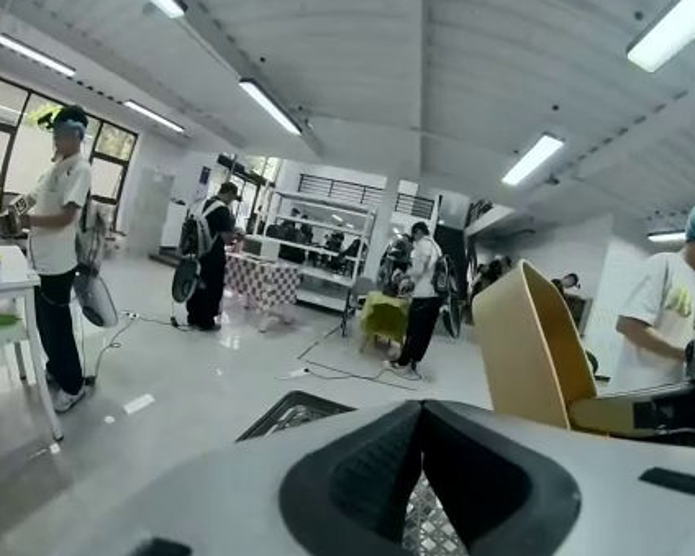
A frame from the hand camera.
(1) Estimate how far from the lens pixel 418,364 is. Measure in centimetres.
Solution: 271
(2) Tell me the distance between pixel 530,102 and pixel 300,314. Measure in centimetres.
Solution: 402
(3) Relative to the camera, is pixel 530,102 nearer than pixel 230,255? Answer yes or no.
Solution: Yes.
